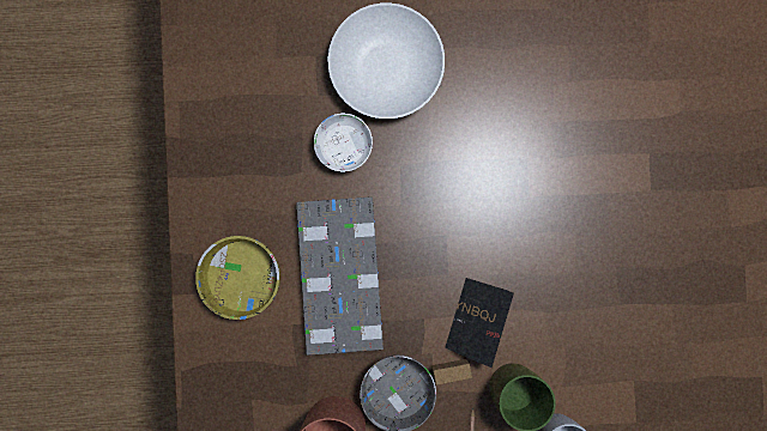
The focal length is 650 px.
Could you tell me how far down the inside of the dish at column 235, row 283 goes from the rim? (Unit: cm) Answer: Approx. 3.6 centimeters
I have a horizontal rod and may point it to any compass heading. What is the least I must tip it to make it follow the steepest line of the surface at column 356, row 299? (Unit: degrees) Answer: Approx. 0°
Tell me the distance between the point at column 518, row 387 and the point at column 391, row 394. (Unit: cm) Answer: Approx. 18.7 centimeters
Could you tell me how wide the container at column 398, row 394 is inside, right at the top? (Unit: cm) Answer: Approx. 10.5 centimeters
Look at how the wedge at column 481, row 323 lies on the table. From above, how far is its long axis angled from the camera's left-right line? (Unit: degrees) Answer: Approx. 73°
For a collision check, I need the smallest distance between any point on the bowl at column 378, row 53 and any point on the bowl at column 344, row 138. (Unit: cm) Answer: Approx. 0.8 centimeters
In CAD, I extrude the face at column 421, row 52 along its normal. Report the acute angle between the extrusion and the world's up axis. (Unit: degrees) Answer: Approx. 36°
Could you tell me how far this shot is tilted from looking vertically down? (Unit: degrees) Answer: Approx. 2°
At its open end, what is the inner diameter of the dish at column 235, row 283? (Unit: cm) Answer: Approx. 11.2 centimeters
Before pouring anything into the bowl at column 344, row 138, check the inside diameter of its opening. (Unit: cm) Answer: Approx. 8.2 centimeters
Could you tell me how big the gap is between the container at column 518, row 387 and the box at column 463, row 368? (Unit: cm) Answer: Approx. 3.1 centimeters
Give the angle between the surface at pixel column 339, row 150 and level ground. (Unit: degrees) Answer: Approx. 0°
